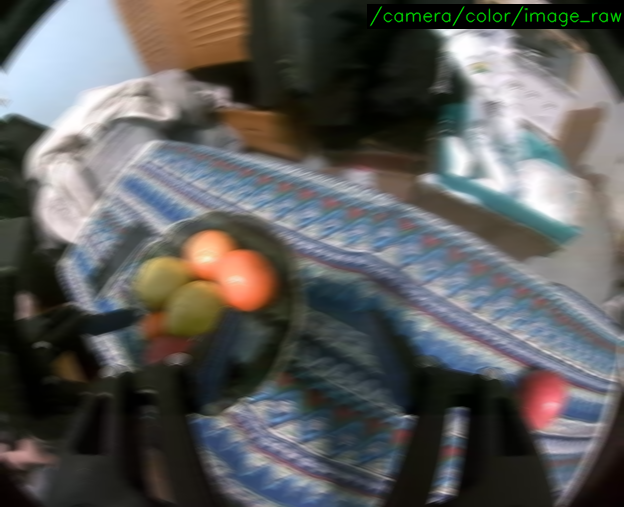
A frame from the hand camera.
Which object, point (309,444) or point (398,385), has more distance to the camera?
point (309,444)
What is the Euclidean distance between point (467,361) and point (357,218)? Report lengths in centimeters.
21.8 centimeters
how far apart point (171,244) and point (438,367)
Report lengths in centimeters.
32.3 centimeters
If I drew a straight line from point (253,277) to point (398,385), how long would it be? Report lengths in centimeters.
18.2 centimeters
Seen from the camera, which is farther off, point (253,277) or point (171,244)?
point (171,244)
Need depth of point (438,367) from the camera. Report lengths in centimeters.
6.8 centimeters
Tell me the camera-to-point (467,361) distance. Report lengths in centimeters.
19.9 centimeters
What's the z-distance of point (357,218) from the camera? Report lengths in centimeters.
29.0 centimeters
